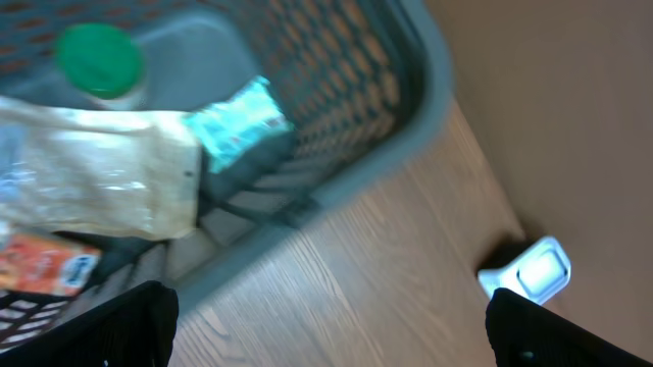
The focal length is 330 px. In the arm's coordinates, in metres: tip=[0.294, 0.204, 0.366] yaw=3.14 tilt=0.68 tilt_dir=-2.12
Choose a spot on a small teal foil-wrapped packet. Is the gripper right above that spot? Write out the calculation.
Small teal foil-wrapped packet: pixel (237, 121)
Where the gripper would land: (255, 262)
Error right in the picture ≈ 0.015 m (as if seen from straight overhead; perspective puts the point's pixel left of the landing spot)
Error up in the picture ≈ 0.145 m
Picture right, in the arm's axes = (cos(yaw), sin(yaw)) = (cos(3.14), sin(3.14)) = (-1.000, 0.002)
Picture up, in the arm's axes = (-sin(yaw), cos(yaw)) = (-0.002, -1.000)
Move = error right × picture right + error up × picture up = 0.015 × (-1.000, 0.002) + 0.145 × (-0.002, -1.000) = (-0.015, -0.145) m
Goal = tip + move = (0.294, 0.204) + (-0.015, -0.145) = (0.279, 0.059) m
Distance to move = √((-0.015)² + (-0.145)²) = 0.146 m
Lined up (within 0.02 m)? 0.146 ≥ 0.02, so no
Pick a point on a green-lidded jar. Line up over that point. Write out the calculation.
Green-lidded jar: pixel (98, 56)
Where the gripper would land: (255, 262)
Error right in the picture ≈ -0.121 m
Error up in the picture ≈ 0.175 m
Picture right, in the arm's axes = (cos(yaw), sin(yaw)) = (cos(3.14), sin(3.14)) = (-1.000, 0.002)
Picture up, in the arm's axes = (-sin(yaw), cos(yaw)) = (-0.002, -1.000)
Move = error right × picture right + error up × picture up = -0.121 × (-1.000, 0.002) + 0.175 × (-0.002, -1.000) = (0.121, -0.175) m
Goal = tip + move = (0.294, 0.204) + (0.121, -0.175) = (0.415, 0.029) m
Distance to move = √(0.121² + (-0.175)²) = 0.213 m
Lined up already (within 0.02 m)? 0.213 ≥ 0.02, so no
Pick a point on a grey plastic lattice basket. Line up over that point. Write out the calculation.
Grey plastic lattice basket: pixel (350, 56)
Where the gripper would land: (255, 262)
Error right in the picture ≈ 0.093 m
Error up in the picture ≈ 0.174 m
Picture right, in the arm's axes = (cos(yaw), sin(yaw)) = (cos(3.14), sin(3.14)) = (-1.000, 0.002)
Picture up, in the arm's axes = (-sin(yaw), cos(yaw)) = (-0.002, -1.000)
Move = error right × picture right + error up × picture up = 0.093 × (-1.000, 0.002) + 0.174 × (-0.002, -1.000) = (-0.093, -0.174) m
Goal = tip + move = (0.294, 0.204) + (-0.093, -0.174) = (0.201, 0.030) m
Distance to move = √((-0.093)² + (-0.174)²) = 0.197 m
Lined up already (within 0.02 m)? 0.197 ≥ 0.02, so no
